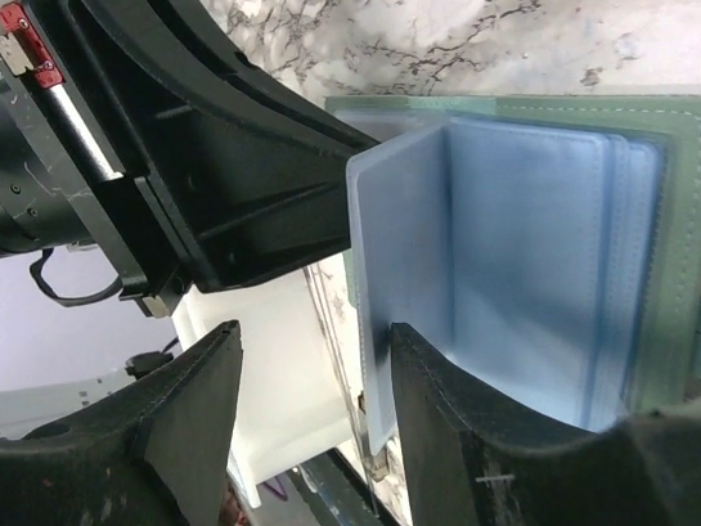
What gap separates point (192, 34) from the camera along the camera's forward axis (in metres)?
0.155

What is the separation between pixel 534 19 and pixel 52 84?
0.128 m

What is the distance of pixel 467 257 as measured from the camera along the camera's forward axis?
0.555ft

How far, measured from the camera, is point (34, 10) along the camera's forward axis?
12.1 centimetres

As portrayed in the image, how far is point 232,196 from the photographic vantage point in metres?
0.164

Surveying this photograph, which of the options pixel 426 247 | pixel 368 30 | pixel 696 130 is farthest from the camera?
pixel 368 30

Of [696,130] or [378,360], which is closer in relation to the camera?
[696,130]

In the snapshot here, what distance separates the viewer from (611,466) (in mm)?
36

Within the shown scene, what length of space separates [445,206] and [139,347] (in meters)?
0.840

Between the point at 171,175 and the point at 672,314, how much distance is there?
0.459ft

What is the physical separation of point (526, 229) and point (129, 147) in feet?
0.381

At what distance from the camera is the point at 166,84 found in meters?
0.134

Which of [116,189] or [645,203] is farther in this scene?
[116,189]

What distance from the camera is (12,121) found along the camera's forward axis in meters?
0.156

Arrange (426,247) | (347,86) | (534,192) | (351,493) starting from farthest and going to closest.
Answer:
(351,493) > (347,86) > (426,247) > (534,192)

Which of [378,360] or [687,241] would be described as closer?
[687,241]

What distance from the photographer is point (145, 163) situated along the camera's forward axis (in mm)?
146

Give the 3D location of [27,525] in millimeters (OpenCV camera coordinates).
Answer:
(-33, 27, 50)

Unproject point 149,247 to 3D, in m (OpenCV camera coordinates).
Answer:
(-0.065, -0.005, 0.162)

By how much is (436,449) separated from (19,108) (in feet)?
0.447

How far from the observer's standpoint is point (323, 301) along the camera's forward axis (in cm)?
31.9

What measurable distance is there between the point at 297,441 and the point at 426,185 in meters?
0.218

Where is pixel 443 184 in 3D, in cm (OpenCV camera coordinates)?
(2.9, -2.5, 16.1)
